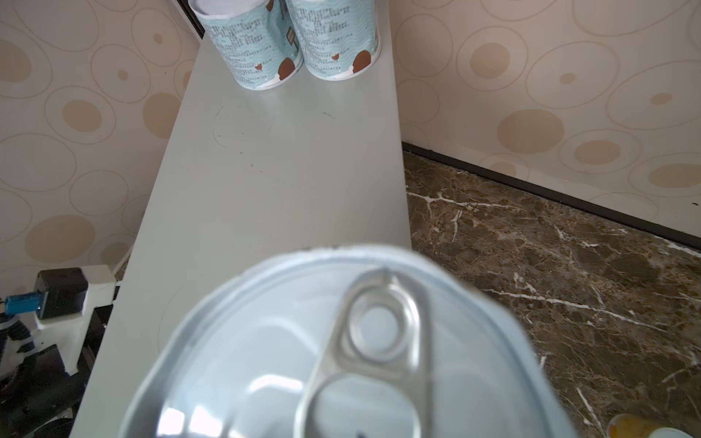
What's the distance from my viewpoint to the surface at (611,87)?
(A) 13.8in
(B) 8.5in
(A) 13.8in
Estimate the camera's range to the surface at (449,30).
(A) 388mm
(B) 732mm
(A) 388mm
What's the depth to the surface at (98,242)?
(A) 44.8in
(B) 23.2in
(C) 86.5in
(B) 23.2in
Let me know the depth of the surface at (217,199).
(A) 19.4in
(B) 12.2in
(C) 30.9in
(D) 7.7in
(D) 7.7in
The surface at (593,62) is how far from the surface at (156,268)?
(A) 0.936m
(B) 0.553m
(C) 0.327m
(B) 0.553m
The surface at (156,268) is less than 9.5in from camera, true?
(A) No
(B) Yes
(B) Yes
